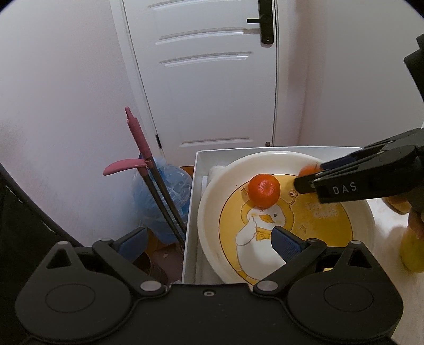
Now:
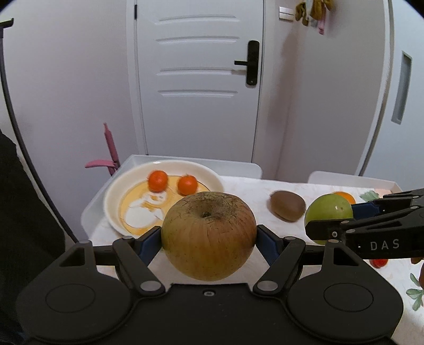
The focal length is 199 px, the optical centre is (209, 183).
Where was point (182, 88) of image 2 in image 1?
[188, 55]
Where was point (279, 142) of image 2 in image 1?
[300, 102]
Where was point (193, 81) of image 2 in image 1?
[200, 45]
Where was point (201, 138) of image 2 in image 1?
[216, 107]
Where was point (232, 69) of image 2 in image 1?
[243, 29]
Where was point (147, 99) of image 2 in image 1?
[148, 74]
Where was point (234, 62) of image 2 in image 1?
[247, 20]
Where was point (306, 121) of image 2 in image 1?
[339, 81]
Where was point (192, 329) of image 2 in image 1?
on the gripper
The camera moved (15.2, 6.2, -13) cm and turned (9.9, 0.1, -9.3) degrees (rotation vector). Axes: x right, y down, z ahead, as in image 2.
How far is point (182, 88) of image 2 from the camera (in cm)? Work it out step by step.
In image 1: (188, 55)
Lens distortion: too large to triangulate
Estimated depth ≈ 111.6 cm
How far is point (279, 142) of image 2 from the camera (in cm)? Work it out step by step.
In image 1: (300, 102)
Lens distortion: too large to triangulate
Estimated depth ≈ 124.2 cm
